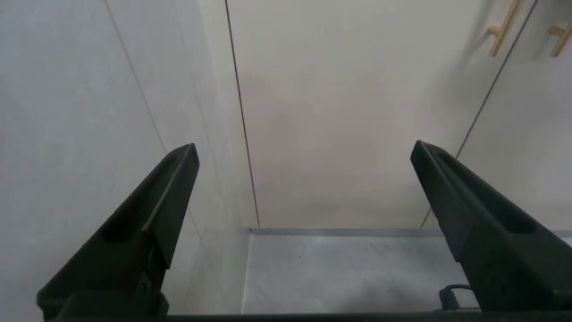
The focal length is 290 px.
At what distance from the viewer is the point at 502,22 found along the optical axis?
1.226 feet

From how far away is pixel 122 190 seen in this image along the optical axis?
0.658 ft

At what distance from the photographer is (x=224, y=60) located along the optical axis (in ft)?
1.368

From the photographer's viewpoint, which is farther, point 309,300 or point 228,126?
point 309,300

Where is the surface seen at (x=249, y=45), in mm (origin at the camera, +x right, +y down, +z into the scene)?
(-48, -161, 394)

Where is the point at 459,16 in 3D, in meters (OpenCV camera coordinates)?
(0.221, -0.187, 0.366)

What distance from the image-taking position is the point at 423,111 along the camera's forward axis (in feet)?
1.525

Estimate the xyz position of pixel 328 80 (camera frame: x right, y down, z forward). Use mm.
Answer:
(64, -124, 427)

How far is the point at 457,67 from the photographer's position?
1.356 ft

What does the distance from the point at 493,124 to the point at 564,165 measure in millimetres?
201

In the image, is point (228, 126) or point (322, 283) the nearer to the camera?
point (228, 126)

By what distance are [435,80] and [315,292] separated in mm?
548

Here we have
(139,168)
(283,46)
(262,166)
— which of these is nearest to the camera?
(139,168)

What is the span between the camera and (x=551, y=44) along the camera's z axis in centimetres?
39.3

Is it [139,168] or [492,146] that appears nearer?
[139,168]

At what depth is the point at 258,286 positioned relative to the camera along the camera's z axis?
718 mm

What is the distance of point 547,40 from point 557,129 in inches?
7.15

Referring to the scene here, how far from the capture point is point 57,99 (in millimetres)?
144

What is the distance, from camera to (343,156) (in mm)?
533

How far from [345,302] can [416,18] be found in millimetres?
621

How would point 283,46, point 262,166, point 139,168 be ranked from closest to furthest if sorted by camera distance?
1. point 139,168
2. point 283,46
3. point 262,166

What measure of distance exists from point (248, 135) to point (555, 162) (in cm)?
57.3

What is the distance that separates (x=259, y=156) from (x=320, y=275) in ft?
1.274
